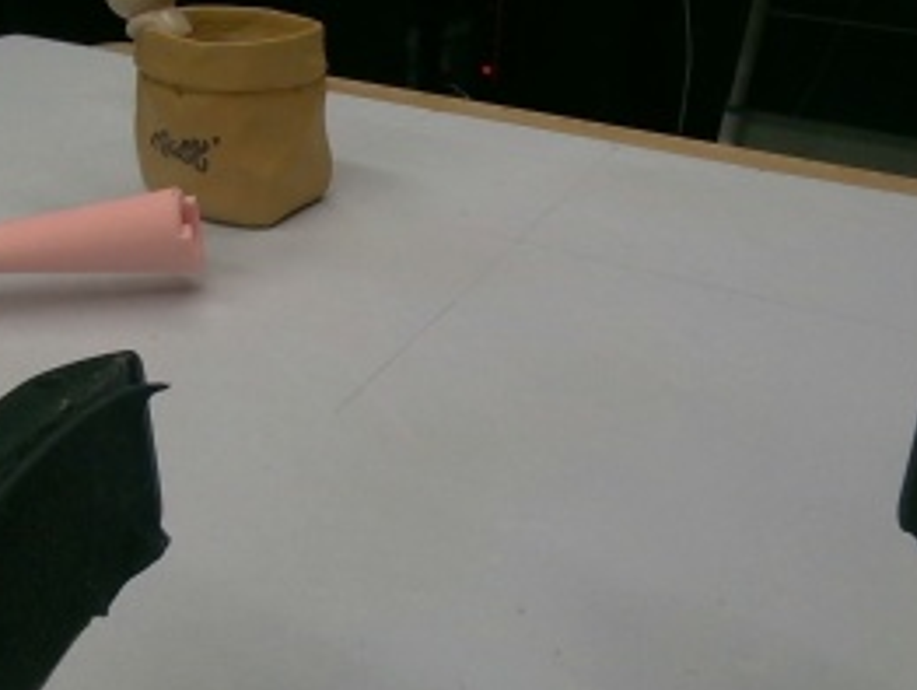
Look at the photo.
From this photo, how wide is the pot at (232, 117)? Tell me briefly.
Maybe 3.0 inches.
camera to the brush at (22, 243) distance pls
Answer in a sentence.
It's about 10.0 inches away.
